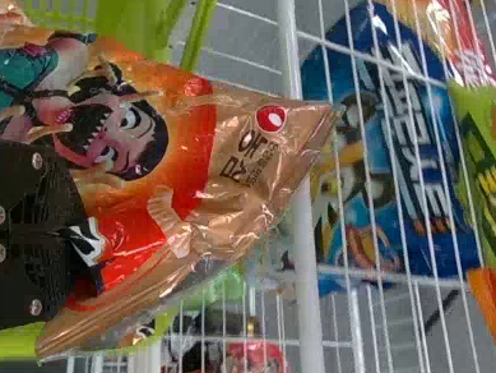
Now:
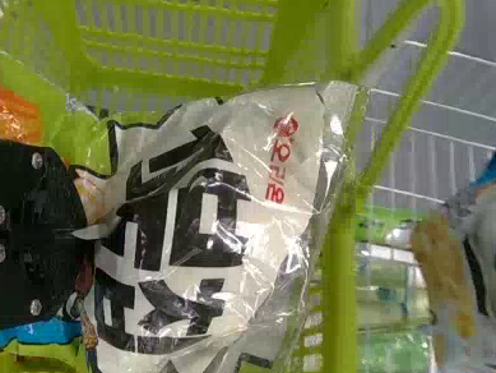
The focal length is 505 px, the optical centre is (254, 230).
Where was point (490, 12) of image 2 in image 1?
out of view
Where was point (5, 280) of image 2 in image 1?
on the gripper
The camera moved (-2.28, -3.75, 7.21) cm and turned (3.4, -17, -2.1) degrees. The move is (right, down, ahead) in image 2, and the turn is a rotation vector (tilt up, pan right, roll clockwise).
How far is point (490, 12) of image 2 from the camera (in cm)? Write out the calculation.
Match in image 1: out of view, so can't triangulate
Estimated depth ≈ 165.8 cm
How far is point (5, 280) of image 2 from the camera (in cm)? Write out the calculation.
Match in image 1: it moves with the camera, so can't triangulate
Estimated depth ≈ 13.7 cm
